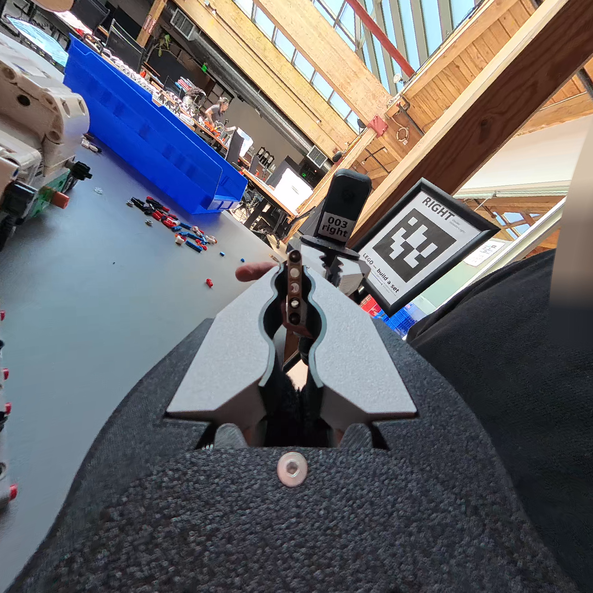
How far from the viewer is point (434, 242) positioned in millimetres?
631

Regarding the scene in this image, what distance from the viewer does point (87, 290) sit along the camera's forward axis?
18.3 cm

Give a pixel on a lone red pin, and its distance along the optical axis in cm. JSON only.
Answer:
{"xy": [209, 282], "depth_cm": 31.0}

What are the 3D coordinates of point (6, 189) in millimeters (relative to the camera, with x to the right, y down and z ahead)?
(-136, -50, 117)

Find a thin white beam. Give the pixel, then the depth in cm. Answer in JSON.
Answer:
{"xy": [294, 288], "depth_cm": 12.5}

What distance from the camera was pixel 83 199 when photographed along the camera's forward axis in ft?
0.866

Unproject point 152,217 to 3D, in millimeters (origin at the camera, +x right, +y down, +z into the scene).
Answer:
(-200, -110, 347)

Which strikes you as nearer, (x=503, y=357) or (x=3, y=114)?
(x=3, y=114)

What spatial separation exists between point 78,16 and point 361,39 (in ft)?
15.009

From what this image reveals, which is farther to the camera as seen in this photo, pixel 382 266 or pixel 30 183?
pixel 382 266

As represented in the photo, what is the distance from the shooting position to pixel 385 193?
31.86 inches

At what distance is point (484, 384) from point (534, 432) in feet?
0.157

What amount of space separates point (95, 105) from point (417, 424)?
0.602m

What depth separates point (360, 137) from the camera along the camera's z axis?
489.5 centimetres

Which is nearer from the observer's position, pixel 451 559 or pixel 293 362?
pixel 451 559

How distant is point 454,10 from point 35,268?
5866mm

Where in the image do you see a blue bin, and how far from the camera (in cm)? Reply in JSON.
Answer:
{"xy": [154, 141], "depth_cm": 42.2}

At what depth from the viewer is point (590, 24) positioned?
65.3cm

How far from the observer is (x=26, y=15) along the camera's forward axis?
3896 mm

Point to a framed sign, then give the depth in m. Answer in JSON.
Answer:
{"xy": [420, 247], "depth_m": 0.648}

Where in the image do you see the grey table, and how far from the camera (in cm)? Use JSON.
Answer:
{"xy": [96, 304], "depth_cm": 17.9}

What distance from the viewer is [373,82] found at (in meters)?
4.571
